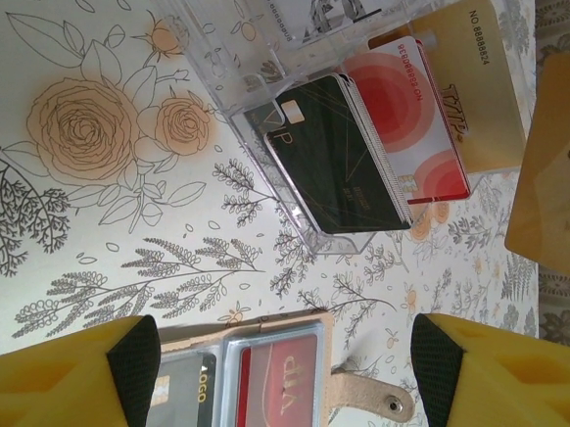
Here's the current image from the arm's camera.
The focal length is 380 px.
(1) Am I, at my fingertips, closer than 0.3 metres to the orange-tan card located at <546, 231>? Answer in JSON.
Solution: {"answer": true}
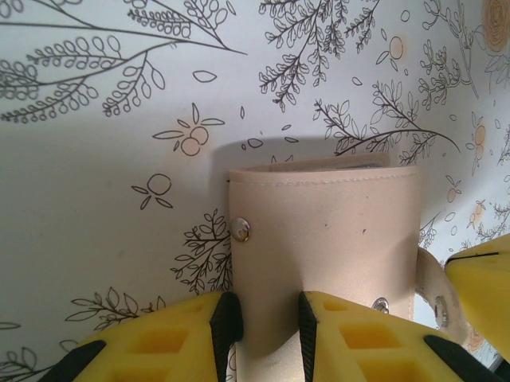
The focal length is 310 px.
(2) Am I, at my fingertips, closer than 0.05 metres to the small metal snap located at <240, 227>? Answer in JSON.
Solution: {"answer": true}
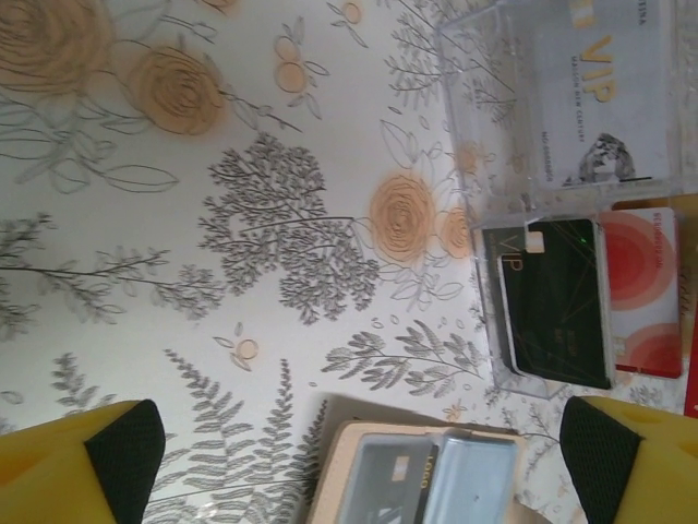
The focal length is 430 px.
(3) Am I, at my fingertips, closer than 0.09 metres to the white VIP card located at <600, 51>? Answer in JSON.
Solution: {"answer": false}
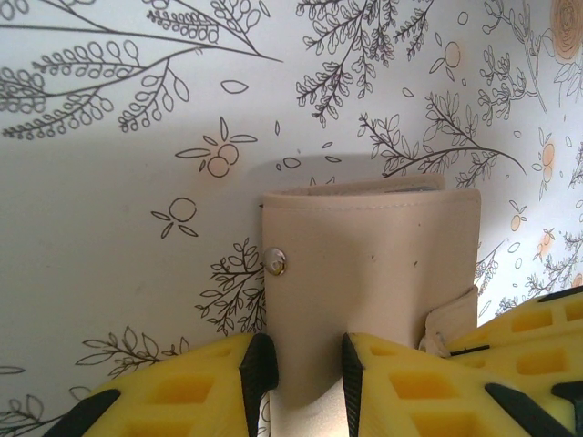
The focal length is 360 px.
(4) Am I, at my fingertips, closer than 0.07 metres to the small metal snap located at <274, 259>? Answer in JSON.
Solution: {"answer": true}
